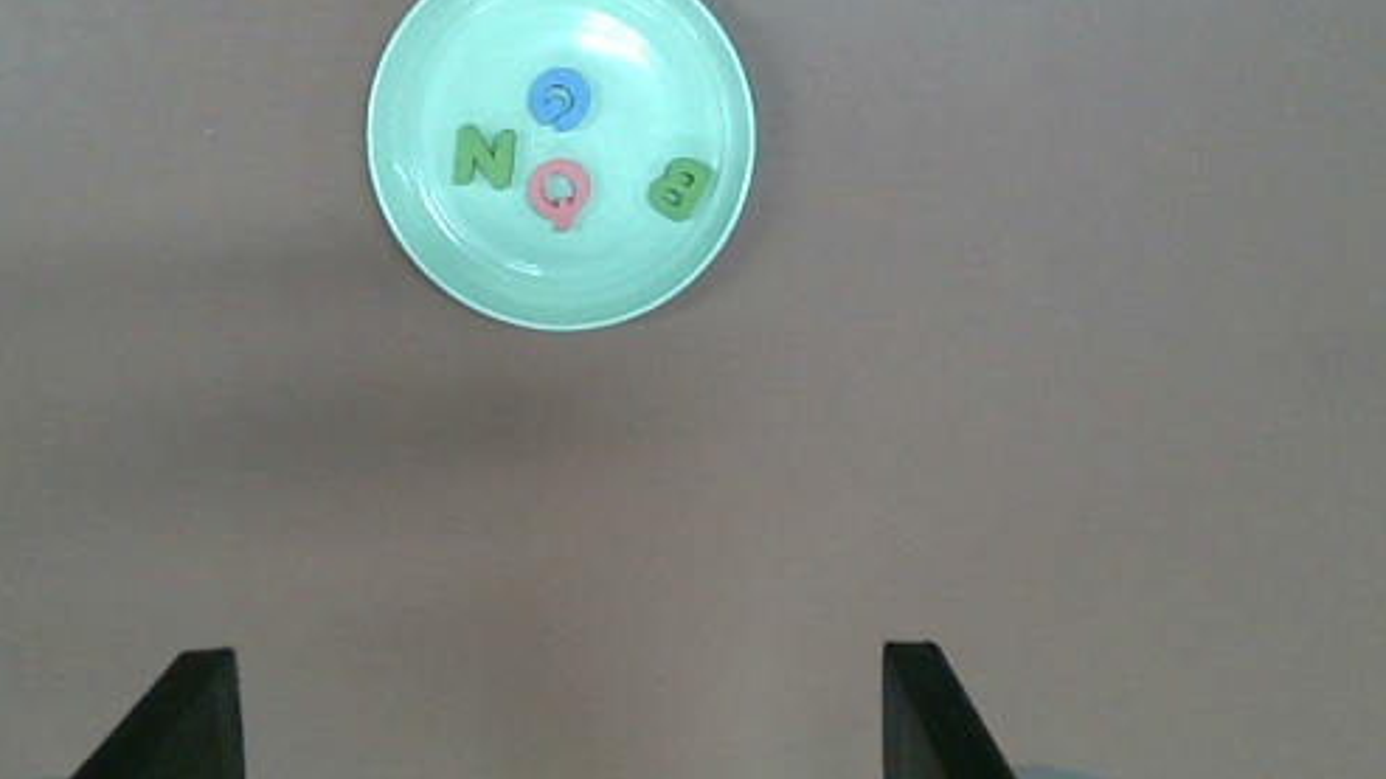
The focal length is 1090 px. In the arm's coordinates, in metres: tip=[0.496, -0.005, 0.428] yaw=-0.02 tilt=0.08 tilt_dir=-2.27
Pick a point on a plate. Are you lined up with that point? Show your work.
Plate: pixel (560, 139)
Spot straight below the gripper: (642, 241)
Error right in the image ~ -0.043 m
Error up in the image ~ 0.055 m
Image right, in the arm's axes = (cos(yaw), sin(yaw)) = (cos(-0.02), sin(-0.02)) = (1.000, -0.020)
Image up, in the arm's axes = (-sin(yaw), cos(yaw)) = (0.020, 1.000)
Move = error right * image right + error up * image up = -0.043 * (1.000, -0.020) + 0.055 * (0.020, 1.000) = (-0.042, 0.056) m
Goal = tip + move = (0.496, -0.005) + (-0.042, 0.056) = (0.454, 0.051) m
Length of the move = sqrt((-0.042)**2 + 0.056**2) = 0.070 m
Lined up (within 0.02 m)? 0.070 >= 0.02, so no
